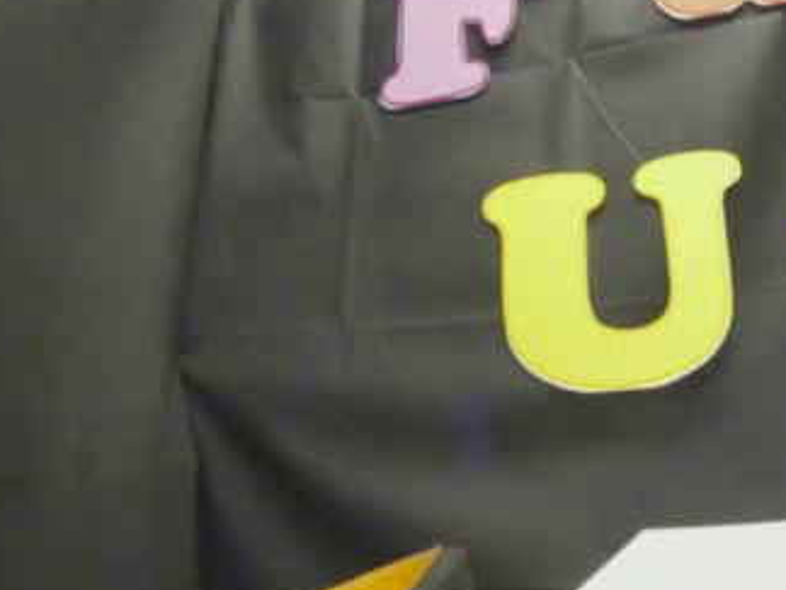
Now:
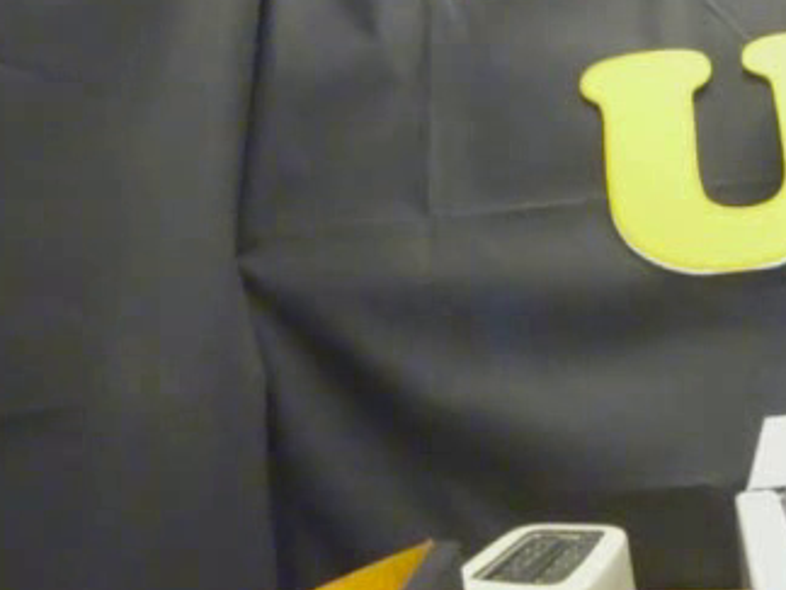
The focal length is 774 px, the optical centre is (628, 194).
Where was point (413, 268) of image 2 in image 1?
[326, 375]
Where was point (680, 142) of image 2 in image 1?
[572, 264]
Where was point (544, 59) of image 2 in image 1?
[455, 179]
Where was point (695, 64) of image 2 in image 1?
[588, 187]
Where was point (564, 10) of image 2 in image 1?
[475, 131]
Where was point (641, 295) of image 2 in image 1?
[536, 407]
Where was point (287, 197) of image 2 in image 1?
[221, 304]
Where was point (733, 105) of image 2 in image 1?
[625, 227]
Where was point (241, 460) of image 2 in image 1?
[171, 539]
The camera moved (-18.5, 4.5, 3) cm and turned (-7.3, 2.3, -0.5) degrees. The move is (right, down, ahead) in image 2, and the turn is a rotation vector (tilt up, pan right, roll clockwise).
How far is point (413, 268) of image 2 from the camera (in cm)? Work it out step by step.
In image 1: (326, 375)
Lens distortion: too large to triangulate
Depth by eye: about 99.0 cm
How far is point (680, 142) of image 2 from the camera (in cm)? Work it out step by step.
In image 1: (572, 264)
Lens distortion: too large to triangulate
Depth by eye: about 100.8 cm
